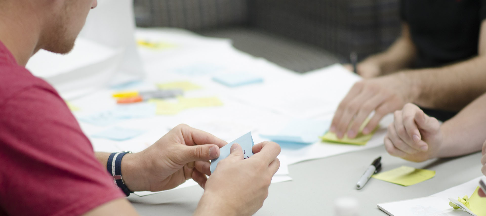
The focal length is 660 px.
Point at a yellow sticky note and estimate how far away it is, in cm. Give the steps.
Position in the image: (183, 104)
Edges: (148, 101), (220, 100)
Span in pixels = sqrt((220 - 148)^2 + (101 - 100)^2) = 72 px
Actual span ≈ 12.4 cm
Distance = focal length * actual span / span in pixels = 660 * 12.4 / 72 = 113.7 cm
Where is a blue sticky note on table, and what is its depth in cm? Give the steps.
Position in the image: (121, 114)
Edges: (79, 120), (155, 107)
Span in pixels = sqrt((155 - 79)^2 + (120 - 107)^2) = 77 px
Actual span ≈ 12.8 cm
Distance = focal length * actual span / span in pixels = 660 * 12.8 / 77 = 109.7 cm
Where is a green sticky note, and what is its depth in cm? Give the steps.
Position in the image: (405, 175)
Edges: (371, 176), (435, 174)
Span in pixels = sqrt((435 - 371)^2 + (176 - 174)^2) = 64 px
Actual span ≈ 8.4 cm
Distance = focal length * actual span / span in pixels = 660 * 8.4 / 64 = 86.6 cm
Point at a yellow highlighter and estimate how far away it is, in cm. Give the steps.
Position in the image: (145, 95)
Edges: (113, 97), (183, 92)
Span in pixels = sqrt((183 - 113)^2 + (97 - 92)^2) = 70 px
Actual span ≈ 12.5 cm
Distance = focal length * actual span / span in pixels = 660 * 12.5 / 70 = 117.9 cm
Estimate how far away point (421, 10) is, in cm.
131.4
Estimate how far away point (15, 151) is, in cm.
65.8
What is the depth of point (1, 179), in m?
0.661
